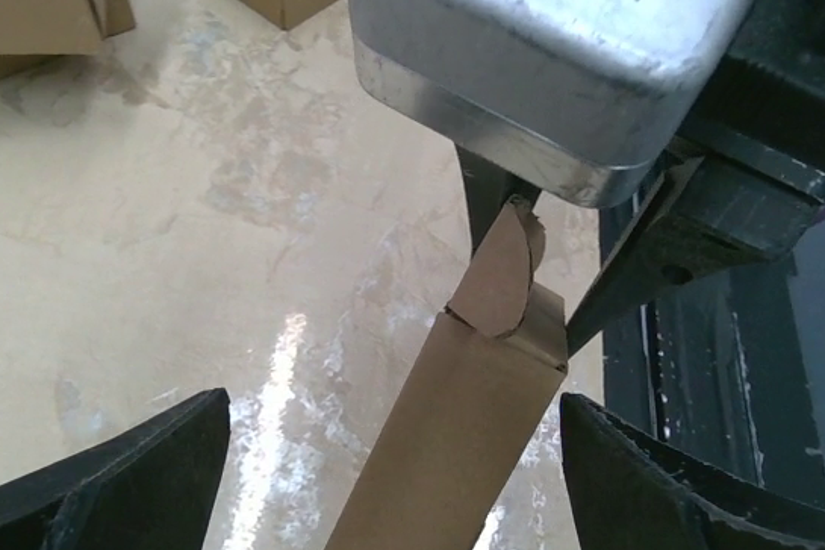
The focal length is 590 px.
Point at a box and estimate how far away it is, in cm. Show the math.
Pixel: (486, 375)
Endpoints: (384, 428), (502, 486)
Apparent size = sqrt((502 - 384)^2 + (486 - 428)^2) = 131 px
Physical size ≈ 3.0 cm
Depth = focal length * physical size / apparent size = 590 * 3.0 / 131 = 13.5 cm
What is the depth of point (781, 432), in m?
0.398
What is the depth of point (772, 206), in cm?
10.5
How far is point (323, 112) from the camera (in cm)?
47.2
